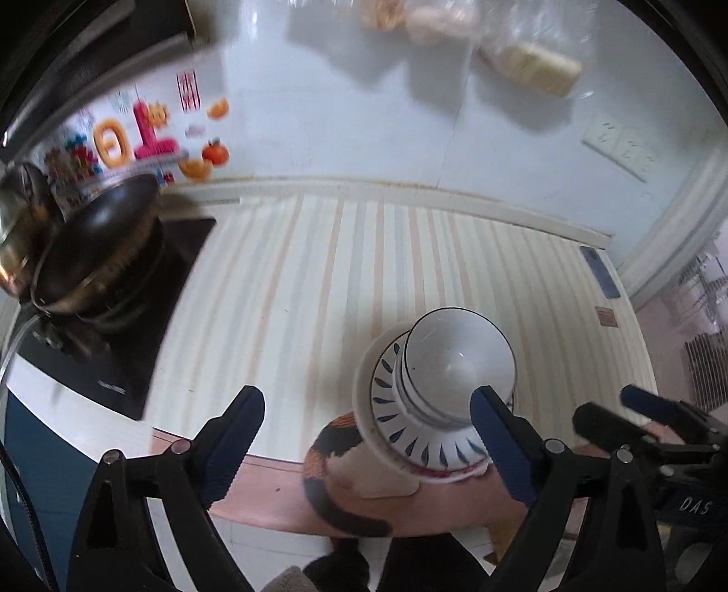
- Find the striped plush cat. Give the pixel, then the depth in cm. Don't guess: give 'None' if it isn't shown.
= None
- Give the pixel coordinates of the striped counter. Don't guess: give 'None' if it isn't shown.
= [319, 281]
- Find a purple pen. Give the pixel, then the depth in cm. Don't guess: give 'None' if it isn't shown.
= None
